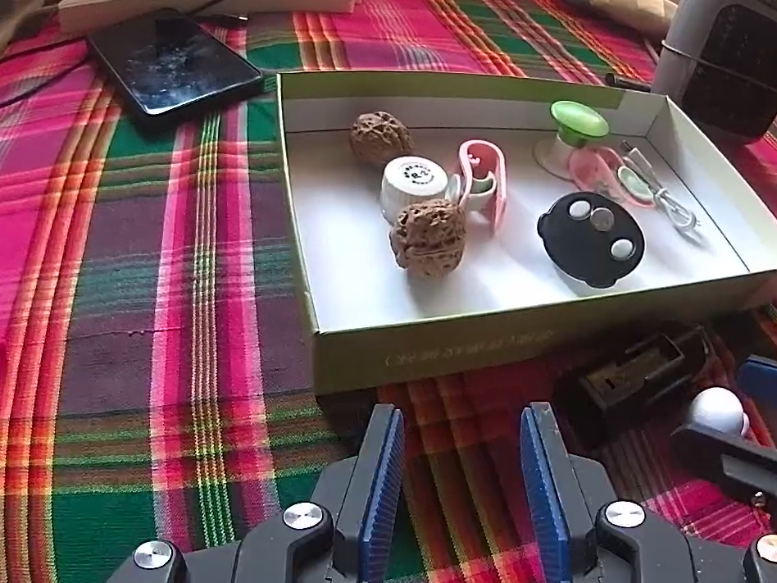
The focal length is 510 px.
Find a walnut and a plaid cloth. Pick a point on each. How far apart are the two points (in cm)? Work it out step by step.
Walnut: pixel (380, 138), depth ~ 21.3 cm
Plaid cloth: pixel (75, 371), depth ~ 13.5 cm
Offset across the image ~ 13.5 cm
Depth offset = 21.3 - 13.5 = 7.8 cm
Straight-line distance = sqrt(offset across the image**2 + depth offset**2) = sqrt(13.5**2 + 7.8**2) = 15.6 cm
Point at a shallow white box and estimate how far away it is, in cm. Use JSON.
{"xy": [348, 279], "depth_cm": 18.7}
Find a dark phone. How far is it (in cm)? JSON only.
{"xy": [171, 72], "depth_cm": 23.9}
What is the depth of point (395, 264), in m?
0.197
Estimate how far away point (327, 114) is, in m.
0.233
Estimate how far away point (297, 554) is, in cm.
6.8
